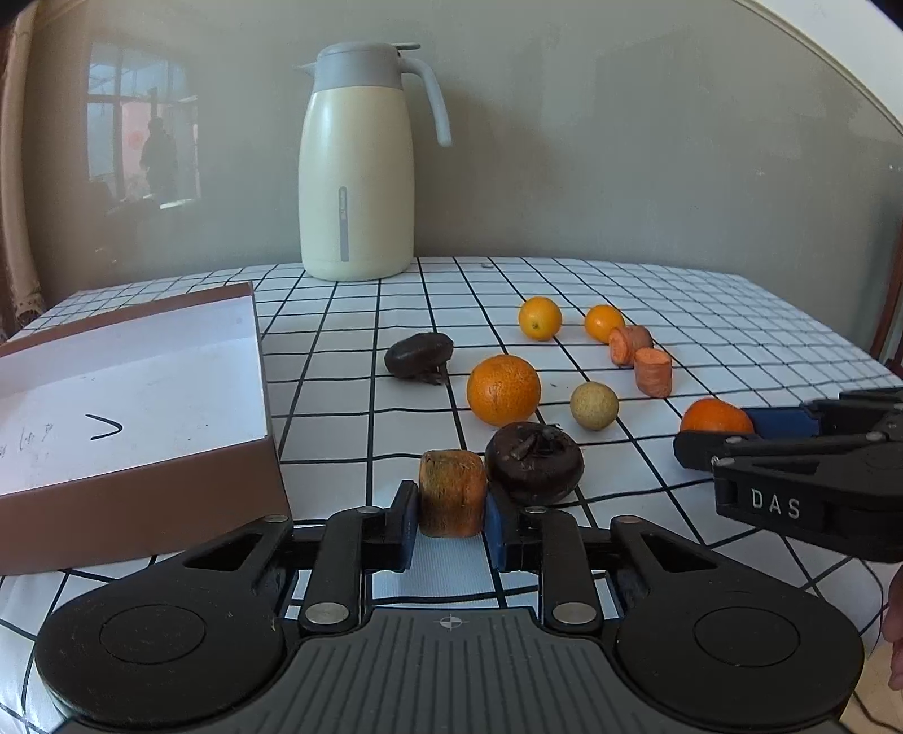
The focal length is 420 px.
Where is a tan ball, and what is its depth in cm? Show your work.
Pixel: (594, 405)
Opposite edges: (594, 381), (594, 431)
Span in the image = 431 - 381 = 50 px
Real span: about 2.7 cm
Distance from the camera = focal length * real span / span in the image = 420 * 2.7 / 50 = 22.7 cm
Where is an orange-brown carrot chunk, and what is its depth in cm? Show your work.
Pixel: (452, 493)
Opposite edges: (453, 449), (453, 537)
Span in the image = 537 - 449 = 88 px
Real span: about 3.1 cm
Distance from the camera = focal length * real span / span in the image = 420 * 3.1 / 88 = 14.8 cm
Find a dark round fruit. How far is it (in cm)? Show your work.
Pixel: (534, 463)
Opposite edges: (497, 430), (570, 493)
Span in the image = sqrt((570 - 497)^2 + (493 - 430)^2) = 96 px
Real span: about 4.2 cm
Distance from the camera = focal length * real span / span in the image = 420 * 4.2 / 96 = 18.4 cm
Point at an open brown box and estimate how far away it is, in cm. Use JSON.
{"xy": [136, 390], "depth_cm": 23.5}
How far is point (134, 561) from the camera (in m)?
0.129
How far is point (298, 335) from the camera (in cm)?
32.5
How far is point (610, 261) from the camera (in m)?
0.599
